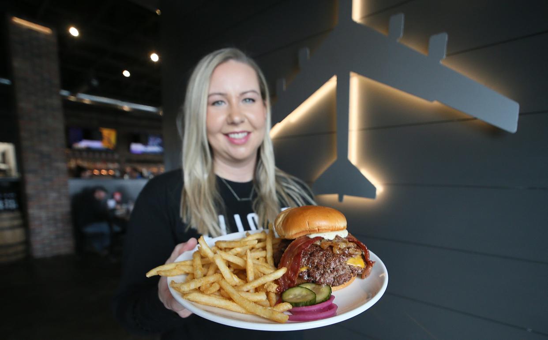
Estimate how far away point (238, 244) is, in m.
0.500
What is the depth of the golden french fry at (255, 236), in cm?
53.3
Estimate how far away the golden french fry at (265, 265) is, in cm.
47.4
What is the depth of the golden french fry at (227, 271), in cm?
43.2
